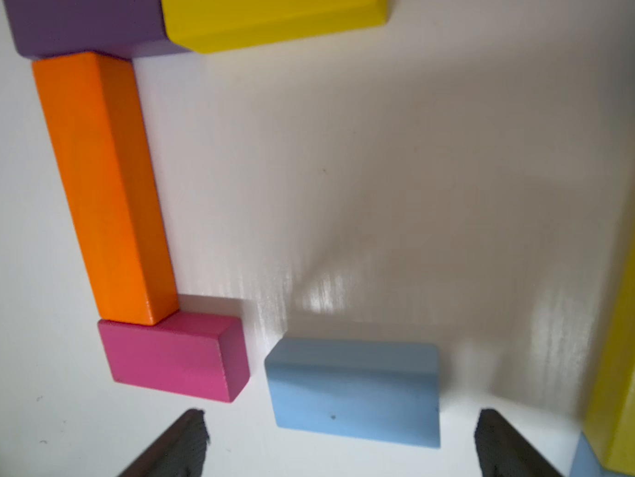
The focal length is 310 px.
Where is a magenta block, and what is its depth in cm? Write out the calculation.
Location: (173, 356)
Endpoints: (103, 347), (248, 361)
Apparent span = sqrt((248 - 103)**2 + (361 - 347)**2) = 146 px
Physical span ~ 6.3 cm
Distance from the camera = focal length * physical span / apparent span = 310 * 6.3 / 146 = 13.4 cm
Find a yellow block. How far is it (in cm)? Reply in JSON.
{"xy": [273, 12], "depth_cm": 8.1}
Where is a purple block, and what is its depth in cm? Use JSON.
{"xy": [83, 17], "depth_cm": 9.6}
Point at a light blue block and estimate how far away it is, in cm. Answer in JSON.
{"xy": [354, 396], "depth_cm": 10.4}
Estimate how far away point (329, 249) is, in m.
0.109
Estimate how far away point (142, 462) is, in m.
0.074
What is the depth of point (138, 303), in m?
0.121
